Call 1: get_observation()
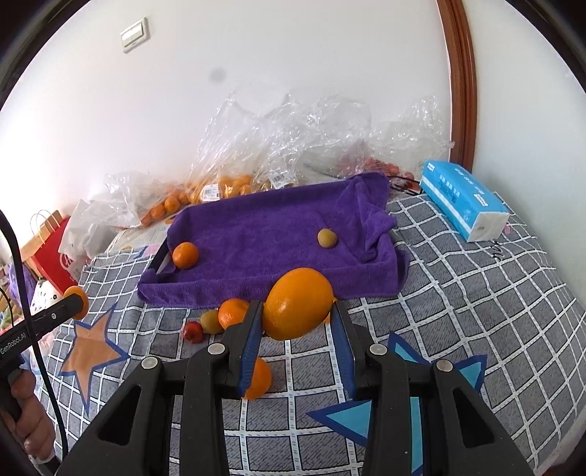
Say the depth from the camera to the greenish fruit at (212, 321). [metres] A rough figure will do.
Close to 0.22 m.
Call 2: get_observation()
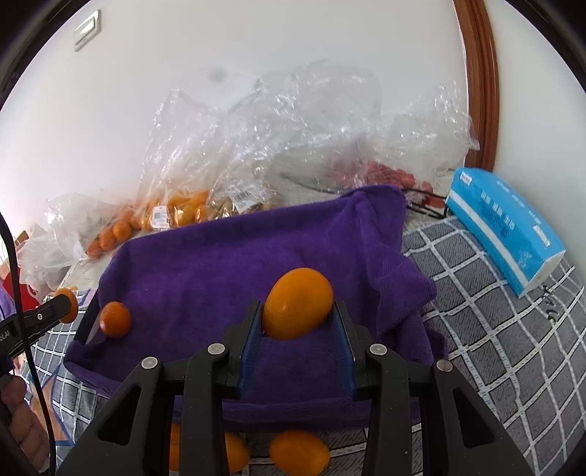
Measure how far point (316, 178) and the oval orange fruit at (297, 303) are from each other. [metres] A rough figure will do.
Looks like 0.21 m.
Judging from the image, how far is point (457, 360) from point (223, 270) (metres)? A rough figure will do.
Roughly 0.23 m in a straight line.
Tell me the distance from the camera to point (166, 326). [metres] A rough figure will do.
0.18 m.
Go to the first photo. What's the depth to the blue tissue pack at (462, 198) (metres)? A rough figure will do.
It's about 0.25 m away.
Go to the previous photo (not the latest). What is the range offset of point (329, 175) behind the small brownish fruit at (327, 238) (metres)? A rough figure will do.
Something like 0.13 m.
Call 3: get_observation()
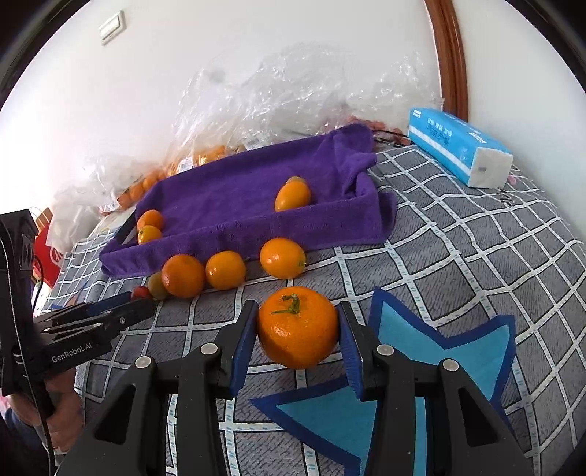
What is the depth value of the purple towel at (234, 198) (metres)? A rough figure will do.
The purple towel at (234, 198) sits about 0.29 m away.
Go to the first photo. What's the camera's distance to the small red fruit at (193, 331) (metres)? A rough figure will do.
It's 0.21 m away.
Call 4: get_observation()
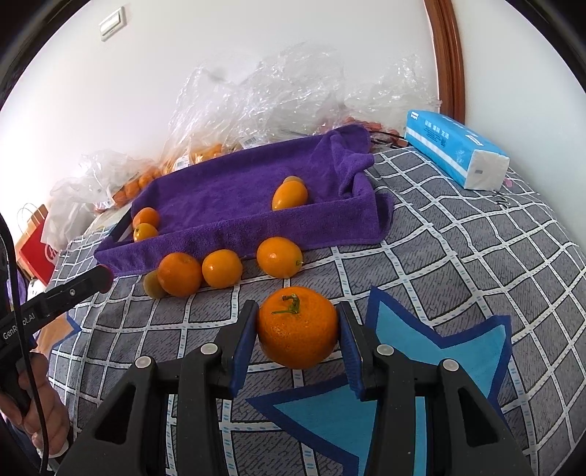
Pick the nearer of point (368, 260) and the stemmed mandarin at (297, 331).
It looks like the stemmed mandarin at (297, 331) is nearer.
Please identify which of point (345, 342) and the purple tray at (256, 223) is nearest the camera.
Point (345, 342) is nearer the lens.
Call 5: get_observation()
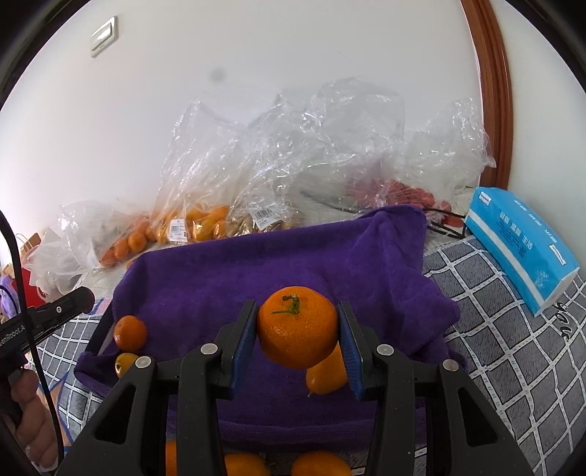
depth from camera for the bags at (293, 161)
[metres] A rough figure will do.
About 0.26 m from the camera.
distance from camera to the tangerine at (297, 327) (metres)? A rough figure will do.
I'd estimate 0.09 m.
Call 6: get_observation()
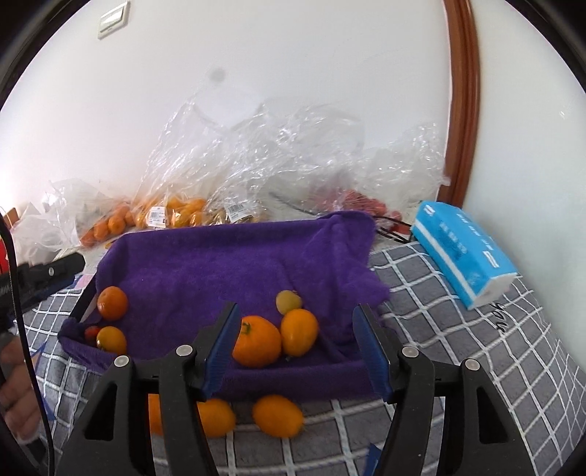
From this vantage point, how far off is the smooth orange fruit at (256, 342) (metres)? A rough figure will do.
Roughly 0.15 m.
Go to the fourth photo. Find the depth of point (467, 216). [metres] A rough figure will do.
Approximately 0.17 m.
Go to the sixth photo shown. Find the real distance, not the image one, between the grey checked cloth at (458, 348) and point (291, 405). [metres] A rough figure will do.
Looks like 0.16 m.
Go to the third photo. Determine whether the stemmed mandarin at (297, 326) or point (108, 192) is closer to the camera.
The stemmed mandarin at (297, 326) is nearer.
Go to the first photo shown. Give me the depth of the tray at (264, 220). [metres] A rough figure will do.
The camera is 0.37 m from the tray at (264, 220).
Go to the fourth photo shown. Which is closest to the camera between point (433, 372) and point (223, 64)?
I'd say point (433, 372).
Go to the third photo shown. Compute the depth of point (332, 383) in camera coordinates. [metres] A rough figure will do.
I'd say 0.11 m.
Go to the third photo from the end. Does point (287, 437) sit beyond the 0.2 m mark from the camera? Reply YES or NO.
NO.
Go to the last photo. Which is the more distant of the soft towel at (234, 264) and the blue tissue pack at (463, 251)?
The soft towel is the farther one.
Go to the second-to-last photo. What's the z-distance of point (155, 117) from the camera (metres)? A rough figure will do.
It's about 0.31 m away.
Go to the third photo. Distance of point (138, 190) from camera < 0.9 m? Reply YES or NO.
YES.
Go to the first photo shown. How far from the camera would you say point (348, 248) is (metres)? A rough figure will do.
It's 0.29 m away.
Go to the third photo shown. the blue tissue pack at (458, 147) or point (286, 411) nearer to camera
Should be point (286, 411).
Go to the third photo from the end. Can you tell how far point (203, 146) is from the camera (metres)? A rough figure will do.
Maybe 0.39 m.
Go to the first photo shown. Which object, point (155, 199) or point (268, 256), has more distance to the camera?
Point (155, 199), I'd say.
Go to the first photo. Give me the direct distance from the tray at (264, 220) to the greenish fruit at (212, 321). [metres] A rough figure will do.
0.20 m
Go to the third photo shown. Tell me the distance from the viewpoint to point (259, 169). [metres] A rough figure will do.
It's roughly 0.34 m from the lens.
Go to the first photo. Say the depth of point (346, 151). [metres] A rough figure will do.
0.36 m.
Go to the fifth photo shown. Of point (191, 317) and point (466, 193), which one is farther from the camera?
Farther: point (466, 193)
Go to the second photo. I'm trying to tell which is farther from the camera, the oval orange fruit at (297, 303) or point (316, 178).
Point (316, 178), it's more distant.
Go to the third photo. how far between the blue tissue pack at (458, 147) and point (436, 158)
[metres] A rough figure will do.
roughly 0.05 m
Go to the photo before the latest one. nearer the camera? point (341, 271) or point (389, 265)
Point (389, 265) is closer.
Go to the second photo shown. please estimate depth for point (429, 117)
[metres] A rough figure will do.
0.27 m, roughly.
